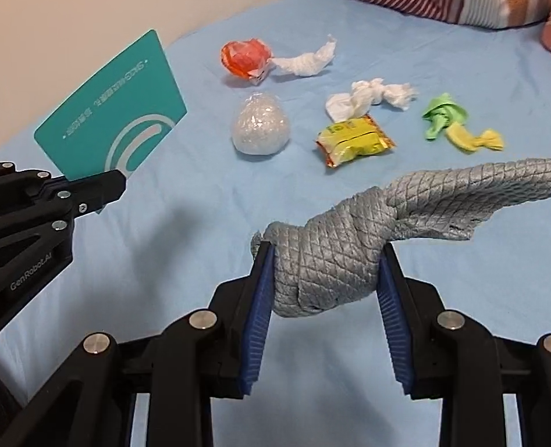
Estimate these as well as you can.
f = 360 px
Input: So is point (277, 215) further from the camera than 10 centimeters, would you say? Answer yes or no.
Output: Yes
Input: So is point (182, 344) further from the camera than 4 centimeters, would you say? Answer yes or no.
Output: Yes
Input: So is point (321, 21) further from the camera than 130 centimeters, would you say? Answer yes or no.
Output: No
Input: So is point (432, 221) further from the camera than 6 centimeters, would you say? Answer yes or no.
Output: Yes
